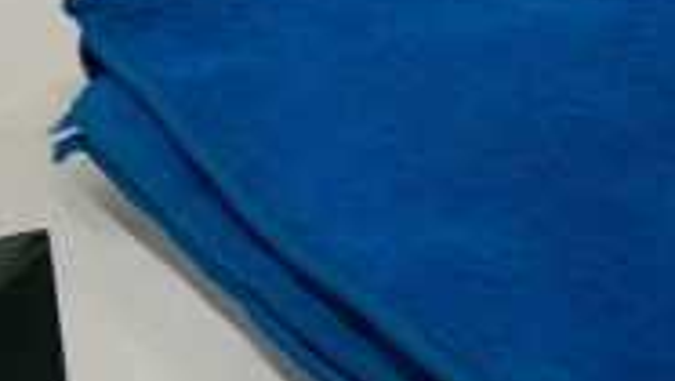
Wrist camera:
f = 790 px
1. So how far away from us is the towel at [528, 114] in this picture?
Depth: 17.1 cm.
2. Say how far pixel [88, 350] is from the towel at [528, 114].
Estimated: 10.7 cm.
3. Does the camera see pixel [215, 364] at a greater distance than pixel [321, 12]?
no
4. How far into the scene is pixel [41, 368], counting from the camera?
I'd say 8.5 cm.
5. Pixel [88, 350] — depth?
Looks like 16.7 cm.
